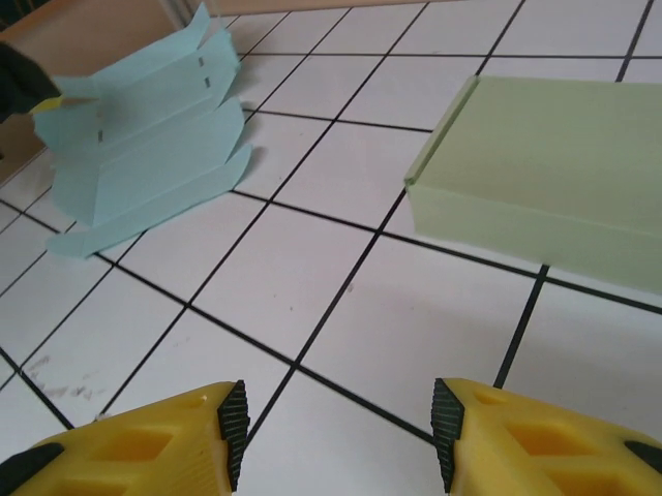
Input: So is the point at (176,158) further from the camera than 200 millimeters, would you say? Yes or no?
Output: Yes.
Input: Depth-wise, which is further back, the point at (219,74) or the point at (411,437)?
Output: The point at (219,74).
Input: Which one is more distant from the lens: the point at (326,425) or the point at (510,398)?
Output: The point at (326,425).
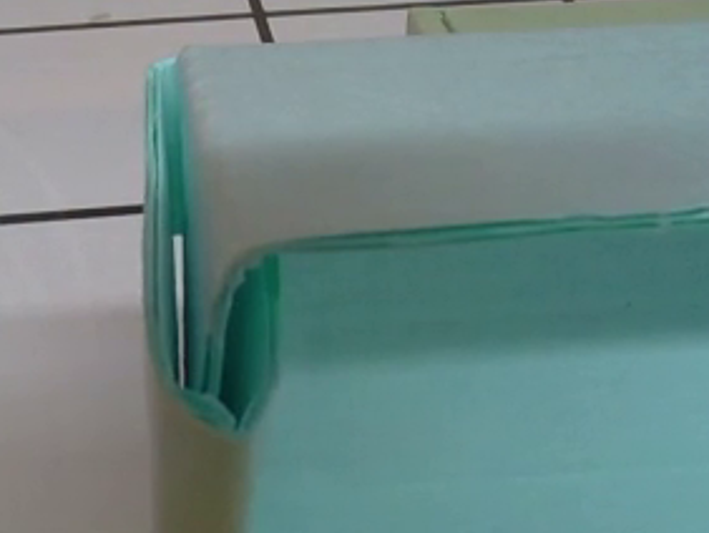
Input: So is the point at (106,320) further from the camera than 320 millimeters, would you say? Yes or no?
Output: No.
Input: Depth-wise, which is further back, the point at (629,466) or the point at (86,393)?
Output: The point at (86,393).
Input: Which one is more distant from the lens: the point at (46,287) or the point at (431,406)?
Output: The point at (46,287).
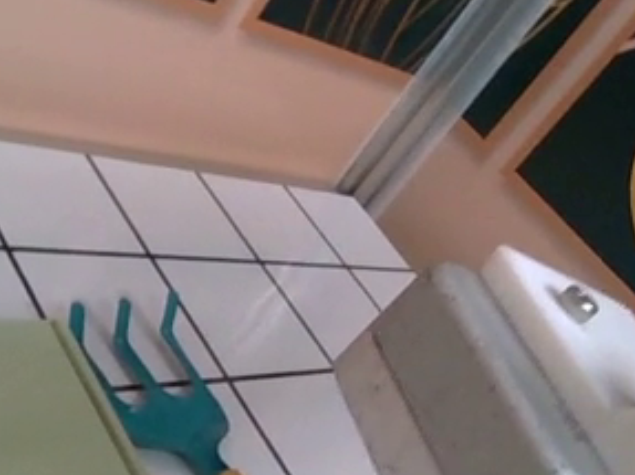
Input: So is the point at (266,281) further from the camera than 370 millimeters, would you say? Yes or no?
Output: Yes.
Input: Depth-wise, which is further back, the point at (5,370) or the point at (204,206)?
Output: The point at (204,206).
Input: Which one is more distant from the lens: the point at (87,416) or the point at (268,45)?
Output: The point at (268,45).
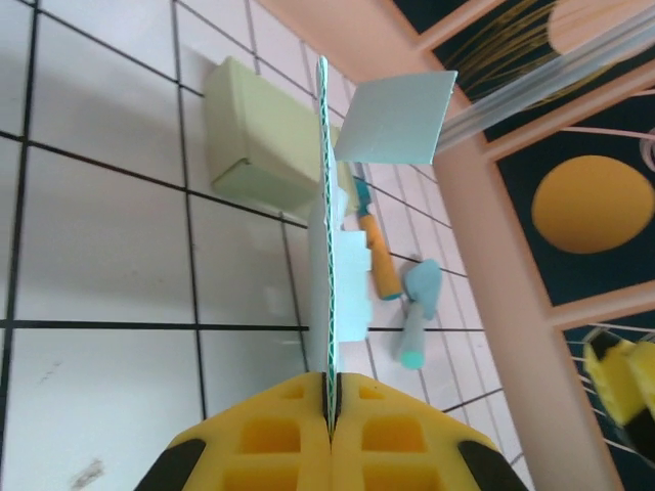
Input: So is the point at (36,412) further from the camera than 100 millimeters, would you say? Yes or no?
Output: Yes.
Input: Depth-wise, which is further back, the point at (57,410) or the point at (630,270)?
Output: The point at (630,270).
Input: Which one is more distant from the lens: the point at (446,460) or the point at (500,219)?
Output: The point at (500,219).
